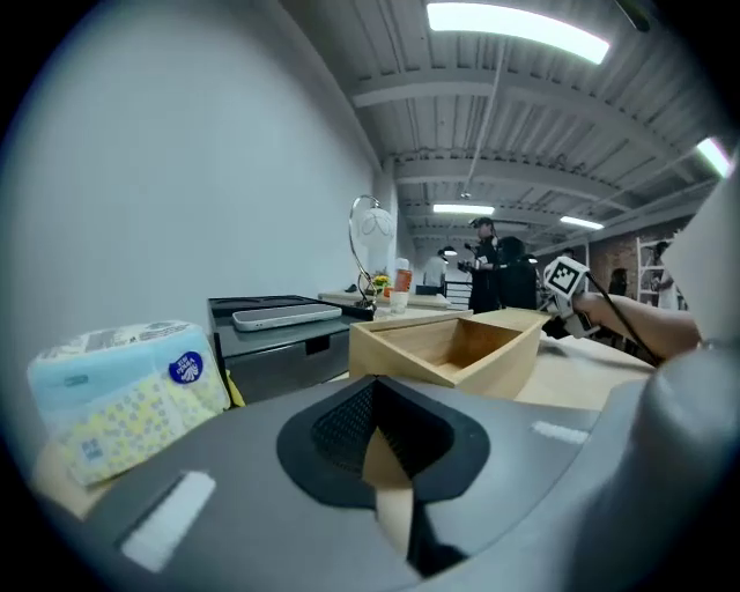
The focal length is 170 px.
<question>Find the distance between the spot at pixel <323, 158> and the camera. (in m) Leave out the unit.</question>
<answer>1.250</answer>
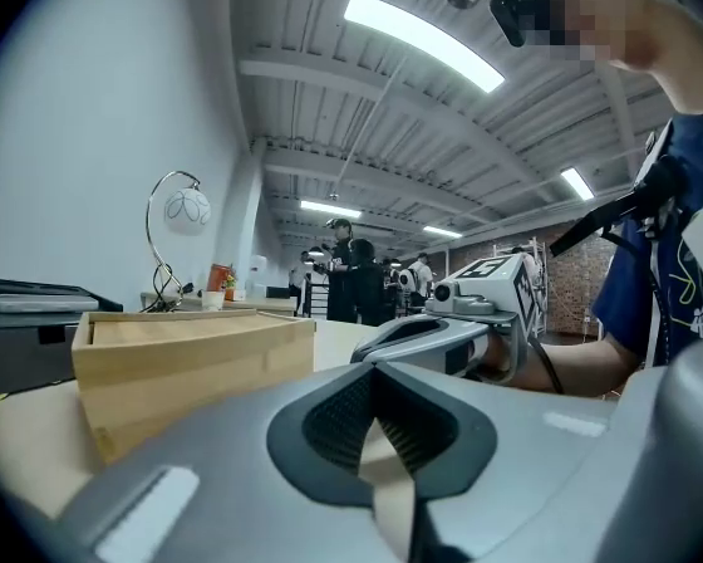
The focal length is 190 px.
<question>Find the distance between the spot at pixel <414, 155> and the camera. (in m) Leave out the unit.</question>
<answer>2.696</answer>
